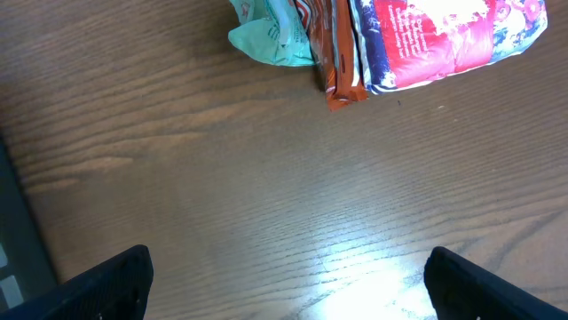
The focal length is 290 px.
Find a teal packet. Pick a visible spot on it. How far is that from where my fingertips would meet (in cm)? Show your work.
Where the fingertips would meet: at (282, 262), depth ~ 9.5 cm
Teal packet: at (269, 36), depth ~ 22.4 cm
Forward = object depth - fingertip depth = 22.4 - 9.5 = 12.9 cm
Right of the fingertips ~ -1.2 cm
Down from the fingertips ~ -13.0 cm
Straight-line distance = sqrt(forward**2 + right**2 + down**2) = sqrt(12.9**2 + (-1.2)**2 + (-13.0)**2) = 18.4 cm
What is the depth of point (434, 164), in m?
0.264
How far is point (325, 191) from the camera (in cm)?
27.1
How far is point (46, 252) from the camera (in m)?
0.287
